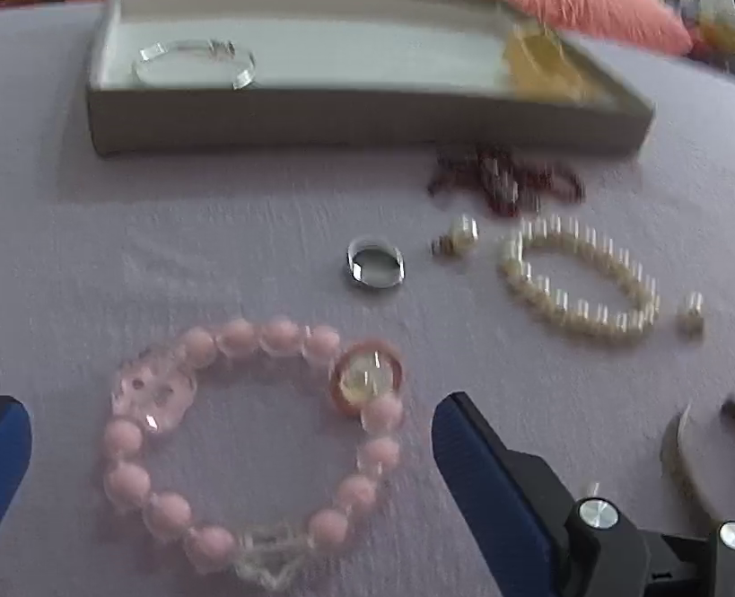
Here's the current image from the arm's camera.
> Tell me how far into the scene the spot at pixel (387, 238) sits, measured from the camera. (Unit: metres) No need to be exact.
0.21 metres.
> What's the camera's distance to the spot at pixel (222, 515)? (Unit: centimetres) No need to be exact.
13 centimetres.
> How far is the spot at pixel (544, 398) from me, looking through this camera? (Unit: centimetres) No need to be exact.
18 centimetres.
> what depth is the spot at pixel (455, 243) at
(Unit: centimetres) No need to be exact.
21 centimetres.
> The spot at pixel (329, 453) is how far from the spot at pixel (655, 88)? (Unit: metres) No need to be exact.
0.48 metres.
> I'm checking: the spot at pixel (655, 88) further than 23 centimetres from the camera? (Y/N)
Y.
